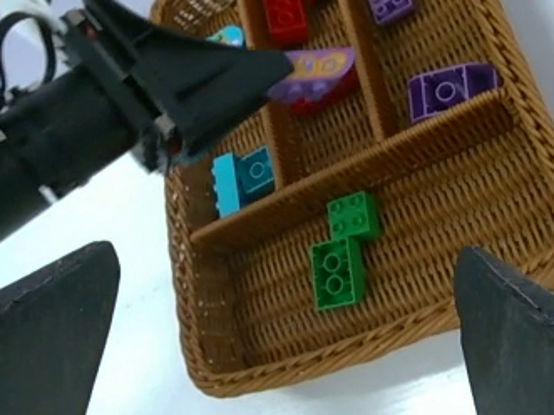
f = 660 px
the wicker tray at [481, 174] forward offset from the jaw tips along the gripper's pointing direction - 0.216m
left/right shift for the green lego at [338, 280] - Right 0.027m
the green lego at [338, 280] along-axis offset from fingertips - 0.169m
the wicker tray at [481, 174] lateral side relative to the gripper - Right
